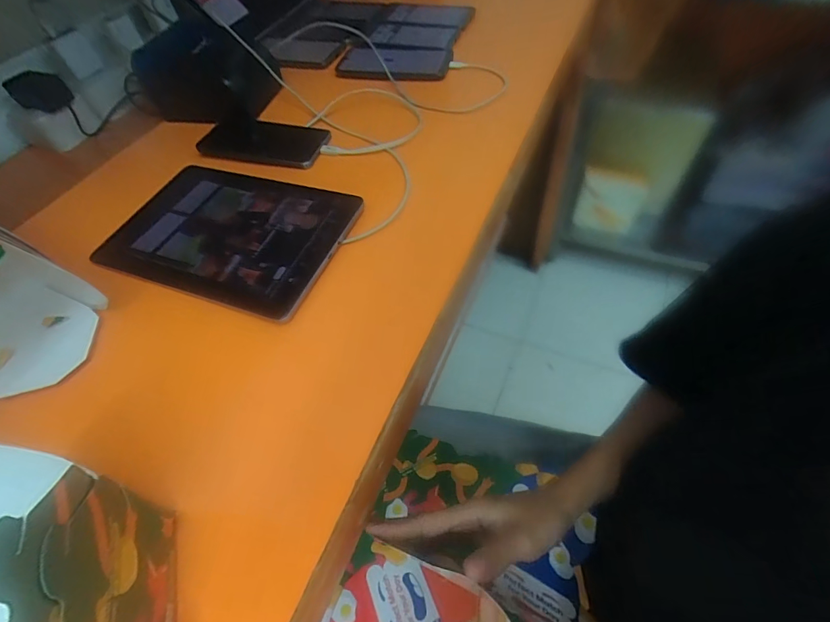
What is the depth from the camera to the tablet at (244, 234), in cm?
41.9
